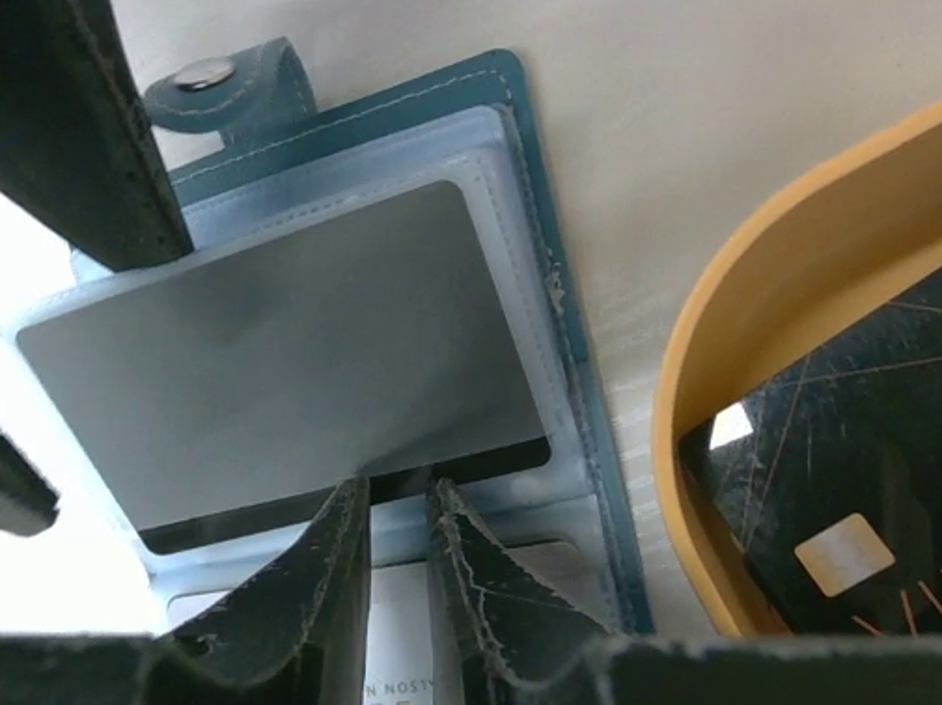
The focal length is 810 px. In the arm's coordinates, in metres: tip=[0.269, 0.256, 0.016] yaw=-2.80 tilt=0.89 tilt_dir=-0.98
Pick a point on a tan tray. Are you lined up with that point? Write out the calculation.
Tan tray: pixel (888, 207)
Where the gripper would land if it went straight down: (395, 492)
Offset right in the picture ≈ 0.076 m
Offset up in the picture ≈ 0.044 m
Picture right, in the arm's axes = (cos(yaw), sin(yaw)) = (cos(-2.80), sin(-2.80)) = (-0.942, -0.335)
Picture up, in the arm's axes = (-sin(yaw), cos(yaw)) = (0.335, -0.942)
Move = offset right * picture right + offset up * picture up = 0.076 * (-0.942, -0.335) + 0.044 * (0.335, -0.942) = (-0.057, -0.067) m
Target = tip + move = (0.269, 0.256) + (-0.057, -0.067) = (0.212, 0.189) m
Length of the move = sqrt((-0.057)^2 + (-0.067)^2) = 0.088 m
Lined up (within 0.02 m)? 0.088 >= 0.02, so no
